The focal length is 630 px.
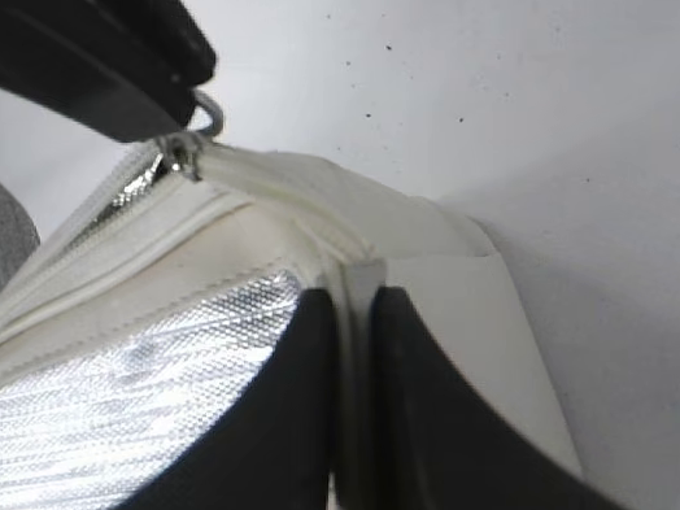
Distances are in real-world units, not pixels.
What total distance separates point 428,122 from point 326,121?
0.043 metres

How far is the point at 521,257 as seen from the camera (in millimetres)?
228

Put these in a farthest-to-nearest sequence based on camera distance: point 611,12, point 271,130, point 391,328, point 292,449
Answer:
point 271,130, point 611,12, point 391,328, point 292,449

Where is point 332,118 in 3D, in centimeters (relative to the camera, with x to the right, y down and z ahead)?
(-0.3, -5.5, 25.4)

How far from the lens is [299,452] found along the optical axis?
7.3cm

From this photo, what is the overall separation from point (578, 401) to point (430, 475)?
17.7 cm

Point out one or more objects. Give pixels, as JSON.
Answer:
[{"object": "slider", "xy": [182, 158]}]

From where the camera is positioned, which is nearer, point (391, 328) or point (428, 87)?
point (391, 328)

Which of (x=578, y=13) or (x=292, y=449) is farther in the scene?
(x=578, y=13)

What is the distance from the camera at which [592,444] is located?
225 millimetres

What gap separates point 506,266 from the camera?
0.758 feet

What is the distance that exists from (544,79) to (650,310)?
3.40 inches

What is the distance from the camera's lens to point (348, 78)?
0.249m

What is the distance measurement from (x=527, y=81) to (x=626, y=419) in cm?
12.2

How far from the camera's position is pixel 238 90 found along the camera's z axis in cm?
27.1

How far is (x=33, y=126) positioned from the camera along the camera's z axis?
32.7 cm

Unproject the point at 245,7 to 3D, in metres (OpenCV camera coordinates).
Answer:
(-0.040, -0.105, 0.265)

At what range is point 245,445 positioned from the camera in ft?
0.245
